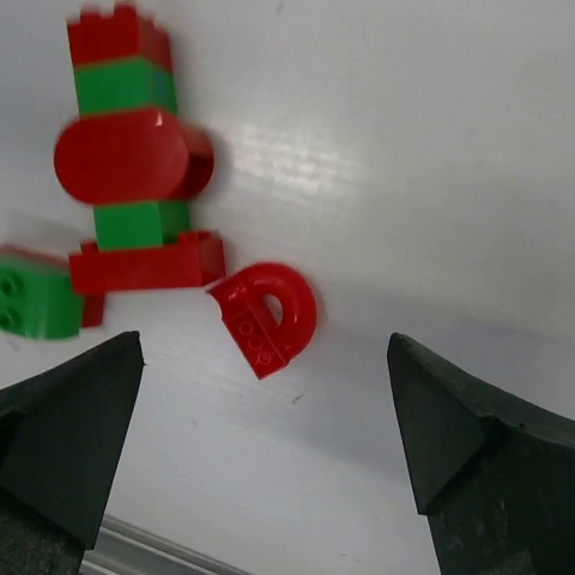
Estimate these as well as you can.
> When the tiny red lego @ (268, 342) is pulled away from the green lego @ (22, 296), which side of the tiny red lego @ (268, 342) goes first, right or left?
right
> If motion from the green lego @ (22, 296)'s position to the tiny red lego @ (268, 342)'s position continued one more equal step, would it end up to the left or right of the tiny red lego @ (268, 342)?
right
